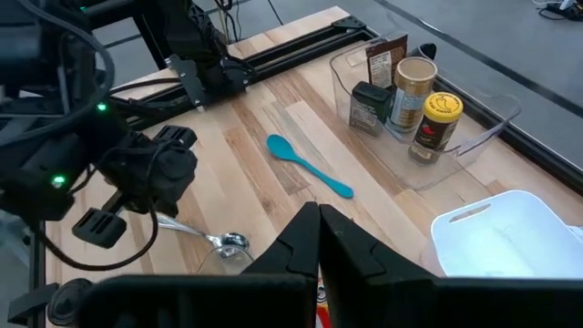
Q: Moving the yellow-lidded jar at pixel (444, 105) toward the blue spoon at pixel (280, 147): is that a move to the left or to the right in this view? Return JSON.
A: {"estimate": "left"}
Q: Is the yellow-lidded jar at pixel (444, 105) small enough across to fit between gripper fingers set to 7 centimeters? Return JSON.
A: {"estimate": true}
